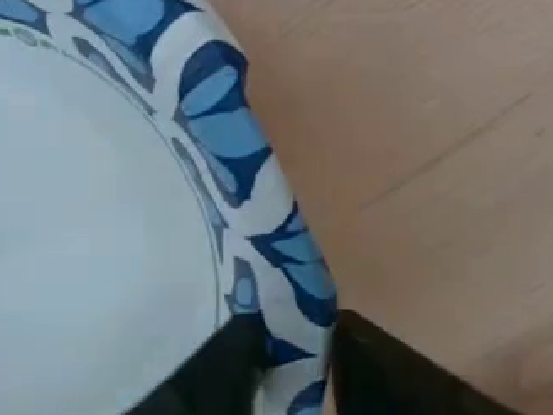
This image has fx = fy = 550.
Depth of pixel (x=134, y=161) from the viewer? about 5.4 inches
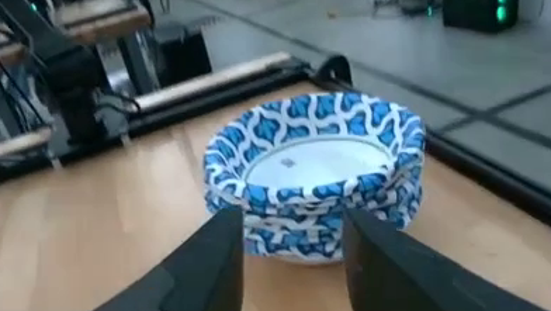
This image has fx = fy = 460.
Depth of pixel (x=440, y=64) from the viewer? about 112.5 inches
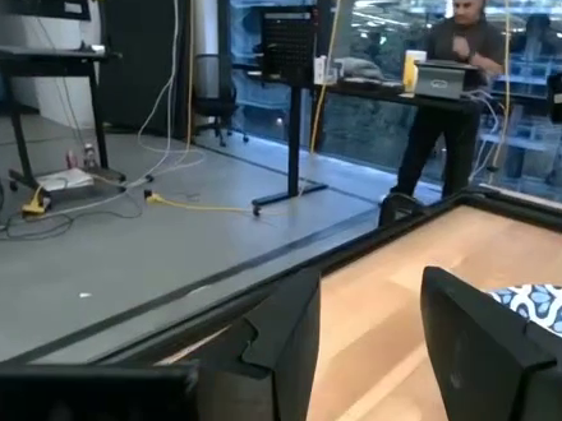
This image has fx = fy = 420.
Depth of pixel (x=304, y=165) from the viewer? about 149.1 inches
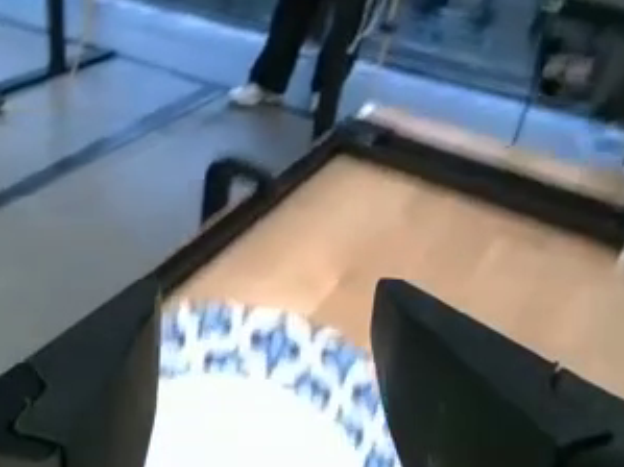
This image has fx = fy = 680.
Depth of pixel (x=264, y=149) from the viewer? about 96.3 inches
